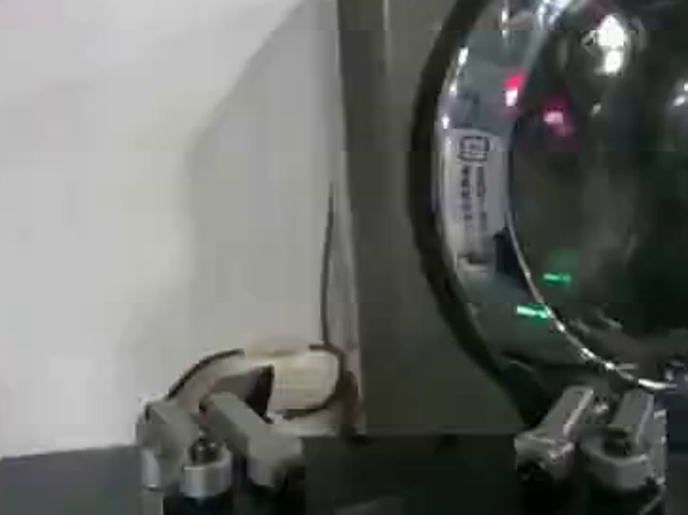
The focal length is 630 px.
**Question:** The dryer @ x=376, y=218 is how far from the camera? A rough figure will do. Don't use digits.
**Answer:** fifty-nine centimetres

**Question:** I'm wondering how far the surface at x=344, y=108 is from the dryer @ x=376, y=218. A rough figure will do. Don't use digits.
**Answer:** eleven centimetres

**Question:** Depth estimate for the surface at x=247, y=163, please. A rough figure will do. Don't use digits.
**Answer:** one hundred eight centimetres

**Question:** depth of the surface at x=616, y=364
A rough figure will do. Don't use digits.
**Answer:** sixty-two centimetres

